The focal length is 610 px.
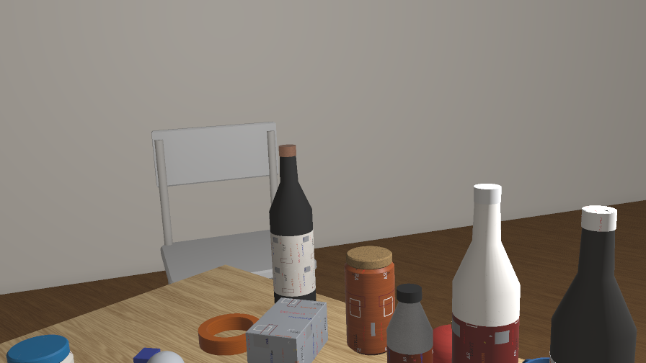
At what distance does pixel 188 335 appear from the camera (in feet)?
3.328

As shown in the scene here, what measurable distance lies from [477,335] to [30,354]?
50.3 cm

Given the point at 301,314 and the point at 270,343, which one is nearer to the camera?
the point at 270,343

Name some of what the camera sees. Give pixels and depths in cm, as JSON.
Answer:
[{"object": "box", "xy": [288, 333], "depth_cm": 86.3}, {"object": "bottle", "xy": [409, 328], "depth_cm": 70.6}]

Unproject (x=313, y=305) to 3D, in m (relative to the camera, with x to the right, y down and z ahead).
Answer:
(-0.015, 0.196, 0.953)

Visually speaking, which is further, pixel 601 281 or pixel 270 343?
pixel 270 343

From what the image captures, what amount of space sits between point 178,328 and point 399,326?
18.92 inches

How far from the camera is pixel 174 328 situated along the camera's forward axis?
3.424 ft

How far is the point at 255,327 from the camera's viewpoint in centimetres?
88.6

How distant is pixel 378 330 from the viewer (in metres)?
0.911

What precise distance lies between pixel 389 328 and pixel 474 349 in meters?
0.101

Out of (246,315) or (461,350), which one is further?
(246,315)

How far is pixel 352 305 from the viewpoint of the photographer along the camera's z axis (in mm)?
914

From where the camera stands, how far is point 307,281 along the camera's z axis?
106.4 cm

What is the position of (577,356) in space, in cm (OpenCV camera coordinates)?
(23.7, 16.4, 56.6)

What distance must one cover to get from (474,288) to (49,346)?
0.490 meters

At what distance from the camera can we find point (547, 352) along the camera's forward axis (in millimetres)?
2163

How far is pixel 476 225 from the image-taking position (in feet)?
2.227
